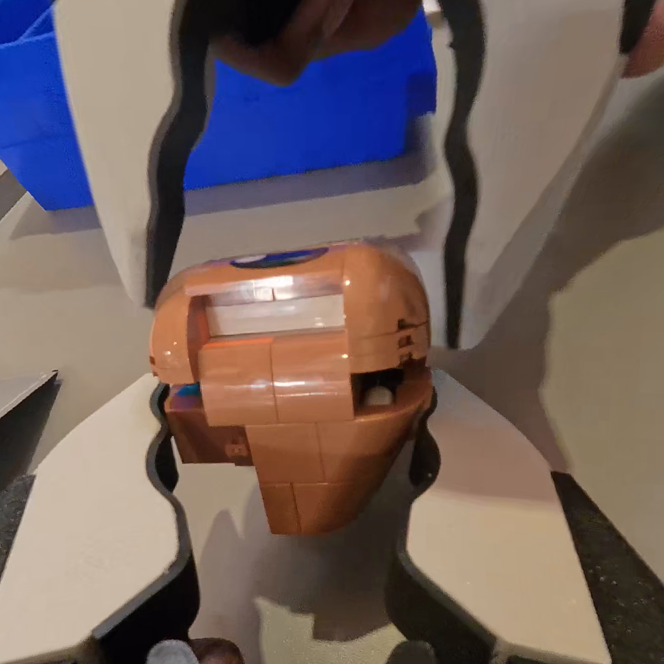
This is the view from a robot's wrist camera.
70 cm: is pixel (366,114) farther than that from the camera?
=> nope
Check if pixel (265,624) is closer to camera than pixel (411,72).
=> yep
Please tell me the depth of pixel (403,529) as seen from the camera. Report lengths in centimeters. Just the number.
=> 7.4
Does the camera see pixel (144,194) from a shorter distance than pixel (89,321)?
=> yep
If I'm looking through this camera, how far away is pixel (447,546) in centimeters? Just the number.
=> 7.1
